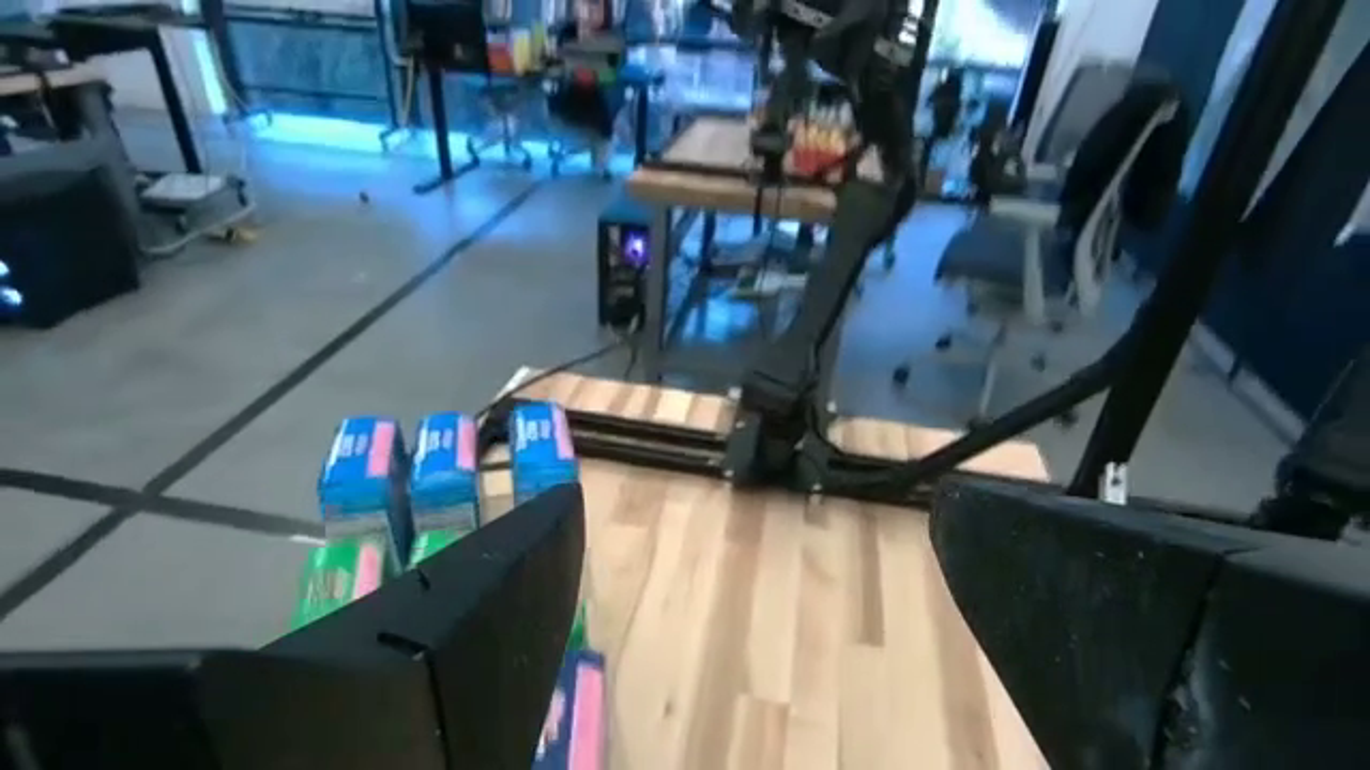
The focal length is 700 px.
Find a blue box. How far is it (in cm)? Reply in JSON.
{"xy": [444, 490], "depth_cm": 42.9}
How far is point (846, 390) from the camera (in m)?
2.57
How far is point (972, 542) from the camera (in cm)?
9.0
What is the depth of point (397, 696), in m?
0.06
